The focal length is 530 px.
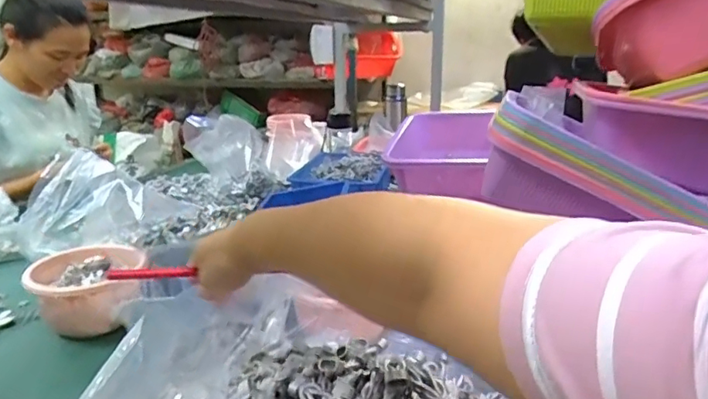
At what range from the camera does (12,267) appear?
911 millimetres

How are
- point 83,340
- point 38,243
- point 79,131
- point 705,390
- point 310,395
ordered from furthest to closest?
point 79,131
point 38,243
point 83,340
point 310,395
point 705,390

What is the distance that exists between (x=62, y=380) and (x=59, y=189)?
1.135ft

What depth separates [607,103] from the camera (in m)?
0.480

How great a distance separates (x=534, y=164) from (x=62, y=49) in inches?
45.88

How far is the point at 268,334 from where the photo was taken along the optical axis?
562 millimetres

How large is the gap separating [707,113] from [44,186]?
2.928ft

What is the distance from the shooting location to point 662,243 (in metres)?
0.192

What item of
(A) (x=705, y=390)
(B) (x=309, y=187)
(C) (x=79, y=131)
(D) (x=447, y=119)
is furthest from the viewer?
(C) (x=79, y=131)

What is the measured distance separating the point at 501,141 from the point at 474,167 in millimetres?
244

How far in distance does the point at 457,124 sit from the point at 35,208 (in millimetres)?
745

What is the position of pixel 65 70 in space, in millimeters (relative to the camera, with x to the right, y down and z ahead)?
(-707, -315, 1290)

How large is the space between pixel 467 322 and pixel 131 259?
645 mm

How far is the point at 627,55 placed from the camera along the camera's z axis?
1.787 ft

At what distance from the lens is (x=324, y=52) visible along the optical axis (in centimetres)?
188.3

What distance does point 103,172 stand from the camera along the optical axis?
0.900 metres

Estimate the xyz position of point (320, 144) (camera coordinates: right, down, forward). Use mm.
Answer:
(-105, -172, 1640)

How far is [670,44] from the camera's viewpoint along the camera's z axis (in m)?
0.501

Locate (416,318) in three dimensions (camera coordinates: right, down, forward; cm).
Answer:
(3.4, 6.5, 28.7)

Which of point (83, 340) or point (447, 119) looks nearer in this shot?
point (83, 340)

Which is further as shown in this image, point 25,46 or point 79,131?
point 79,131

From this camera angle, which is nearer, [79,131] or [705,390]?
[705,390]

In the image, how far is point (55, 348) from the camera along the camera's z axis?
0.694 meters
